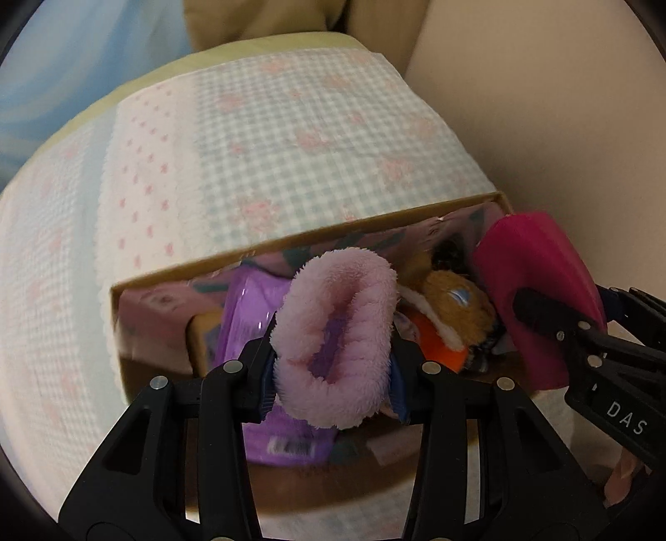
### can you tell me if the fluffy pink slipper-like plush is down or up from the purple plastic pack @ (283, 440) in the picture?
up

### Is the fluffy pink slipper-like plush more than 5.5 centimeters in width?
No.

